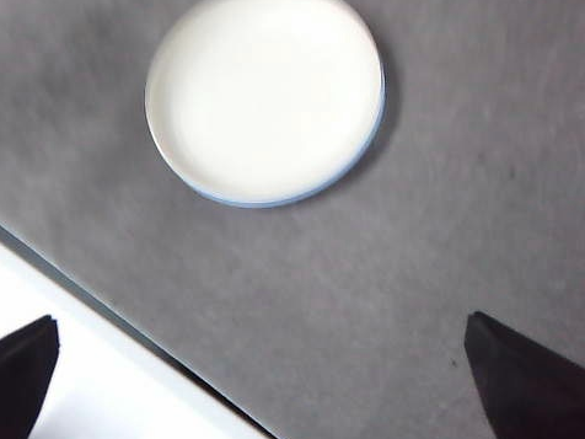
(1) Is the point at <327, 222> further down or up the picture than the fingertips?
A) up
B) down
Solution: A
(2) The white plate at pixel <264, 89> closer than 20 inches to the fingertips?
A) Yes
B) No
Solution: A
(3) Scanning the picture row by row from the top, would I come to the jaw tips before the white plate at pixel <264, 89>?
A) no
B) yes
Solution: A
